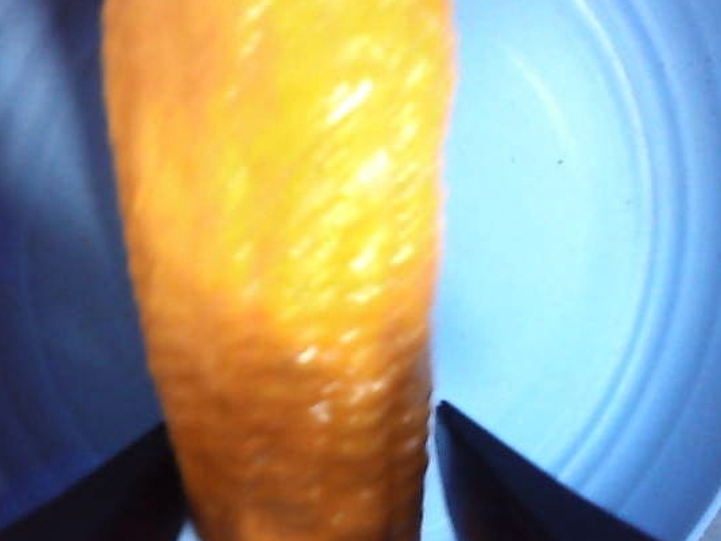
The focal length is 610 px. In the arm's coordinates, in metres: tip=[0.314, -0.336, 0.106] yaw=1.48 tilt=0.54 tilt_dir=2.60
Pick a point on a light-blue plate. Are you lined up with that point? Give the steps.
Light-blue plate: at (586, 308)
Going straight down, the gripper lands at: (322, 421)
Gap right in the image ≈ 0.082 m
Gap up in the image ≈ 0.026 m
Image right, in the arm's axes = (cos(yaw), sin(yaw)) = (cos(1.48), sin(1.48)) = (0.091, 0.996)
Image up, in the arm's axes = (-sin(yaw), cos(yaw)) = (-0.996, 0.091)
Move = gap right × image right + gap up × image up = 0.082 × (0.091, 0.996) + 0.026 × (-0.996, 0.091) = (-0.018, 0.084) m
Goal = tip + move = (0.314, -0.336) + (-0.018, 0.084) = (0.296, -0.252) m
Length of the move = √((-0.018)² + 0.084²) = 0.086 m
Lined up (within 0.02 m)? 0.086 ≥ 0.02, so no
